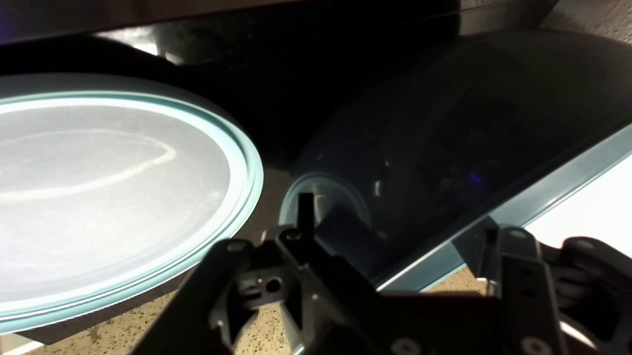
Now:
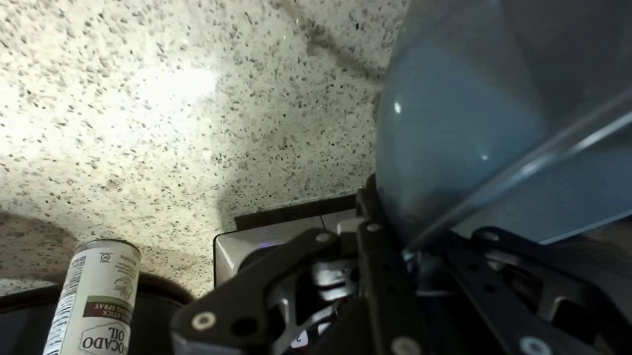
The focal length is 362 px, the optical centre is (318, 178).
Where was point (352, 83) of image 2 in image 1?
out of view
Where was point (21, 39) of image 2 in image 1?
out of view
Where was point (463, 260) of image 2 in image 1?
on the gripper
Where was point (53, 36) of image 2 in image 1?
out of view
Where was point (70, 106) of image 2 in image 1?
out of view
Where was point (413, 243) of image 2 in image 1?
on the gripper
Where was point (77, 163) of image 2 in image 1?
out of view
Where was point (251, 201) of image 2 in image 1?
out of view
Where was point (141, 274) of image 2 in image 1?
out of view
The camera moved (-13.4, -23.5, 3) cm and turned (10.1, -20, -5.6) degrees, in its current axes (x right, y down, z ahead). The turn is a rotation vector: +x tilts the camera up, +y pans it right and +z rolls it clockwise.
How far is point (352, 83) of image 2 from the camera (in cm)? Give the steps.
Same point in image 1: out of view, so can't triangulate
Estimated depth ≈ 23.7 cm
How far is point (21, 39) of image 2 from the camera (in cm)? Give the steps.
Same point in image 1: out of view, so can't triangulate
Estimated depth ≈ 17.9 cm
